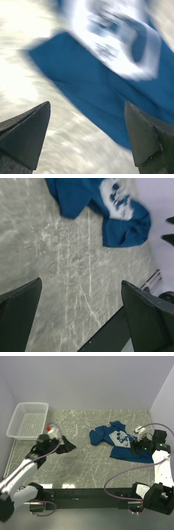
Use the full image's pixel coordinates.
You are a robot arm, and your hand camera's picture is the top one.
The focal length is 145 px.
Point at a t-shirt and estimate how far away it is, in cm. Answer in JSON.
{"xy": [118, 84], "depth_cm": 29.6}
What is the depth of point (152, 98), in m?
0.296
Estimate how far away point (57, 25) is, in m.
0.287
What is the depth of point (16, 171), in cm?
8.5
